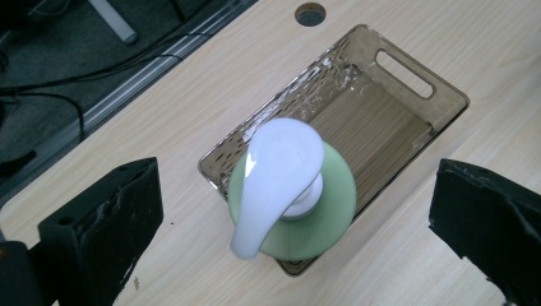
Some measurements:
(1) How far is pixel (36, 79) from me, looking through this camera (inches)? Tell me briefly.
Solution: Approximately 50.2 inches.
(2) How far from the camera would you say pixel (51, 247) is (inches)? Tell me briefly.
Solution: 2.2 inches, roughly.
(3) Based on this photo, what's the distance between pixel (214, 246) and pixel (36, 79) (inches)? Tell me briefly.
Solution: That's roughly 57.2 inches.
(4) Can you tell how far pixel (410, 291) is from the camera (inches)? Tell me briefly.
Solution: I'd estimate 12.1 inches.
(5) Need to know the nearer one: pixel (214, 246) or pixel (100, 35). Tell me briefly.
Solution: That's pixel (214, 246).
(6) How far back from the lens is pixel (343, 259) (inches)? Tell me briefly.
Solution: Around 12.8 inches.
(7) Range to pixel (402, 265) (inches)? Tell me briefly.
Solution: I'd say 12.5 inches.
